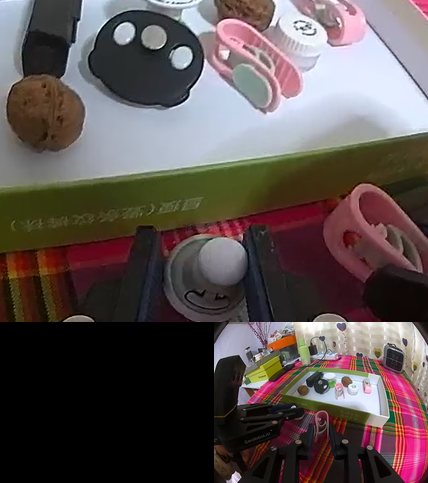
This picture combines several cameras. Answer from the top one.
Q: distance from camera to the small white jar at pixel (300, 39), in meters? Digits only.
A: 0.213
Q: Tell me if the black disc at pixel (146, 62) would slide into a 0.075 m opening without touching the sides. Yes or no?
A: yes
Q: Depth reading at the small white knob at pixel (223, 262), in meters? Digits only.
A: 0.110
Q: Can you see whether the shallow green box at pixel (127, 213) or the black case at pixel (54, 21) is farther from the camera?
A: black case
